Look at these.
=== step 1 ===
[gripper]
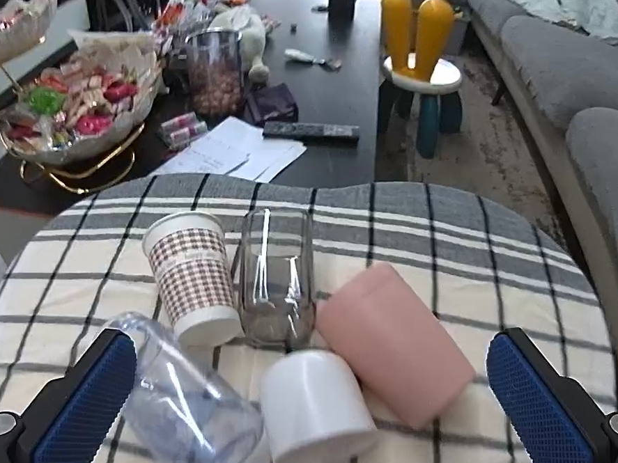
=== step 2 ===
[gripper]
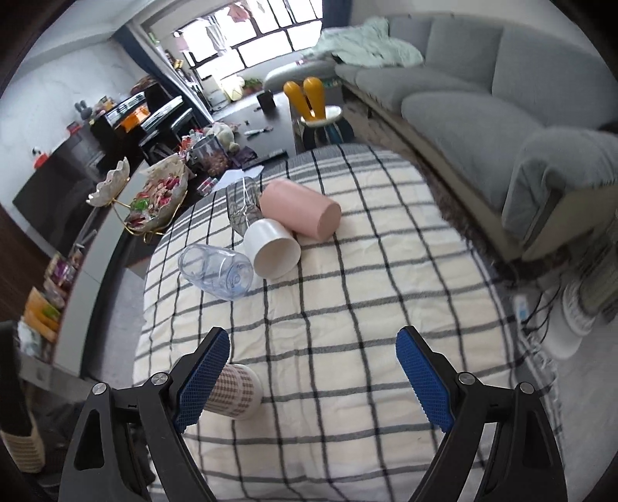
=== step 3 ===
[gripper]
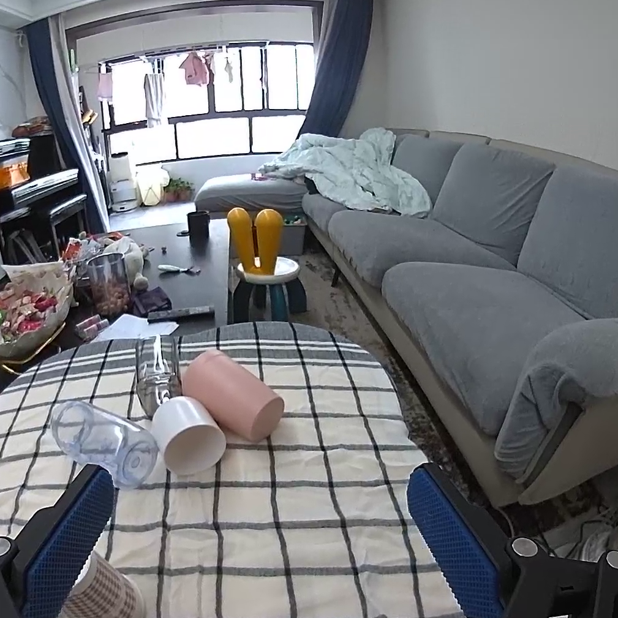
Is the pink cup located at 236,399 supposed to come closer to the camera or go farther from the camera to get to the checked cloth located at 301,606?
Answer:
closer
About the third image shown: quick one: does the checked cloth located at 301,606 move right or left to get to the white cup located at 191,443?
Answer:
left
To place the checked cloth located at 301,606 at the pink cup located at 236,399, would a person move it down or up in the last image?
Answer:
up
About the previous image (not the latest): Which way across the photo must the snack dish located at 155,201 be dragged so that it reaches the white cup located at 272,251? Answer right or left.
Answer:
right
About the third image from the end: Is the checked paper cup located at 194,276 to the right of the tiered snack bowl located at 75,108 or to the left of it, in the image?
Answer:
right
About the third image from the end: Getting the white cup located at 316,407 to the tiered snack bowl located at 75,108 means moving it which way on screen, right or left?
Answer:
left
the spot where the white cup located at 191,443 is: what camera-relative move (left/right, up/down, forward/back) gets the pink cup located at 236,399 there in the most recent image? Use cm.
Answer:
left by 4.2 cm; down by 4.1 cm; back by 3.5 cm
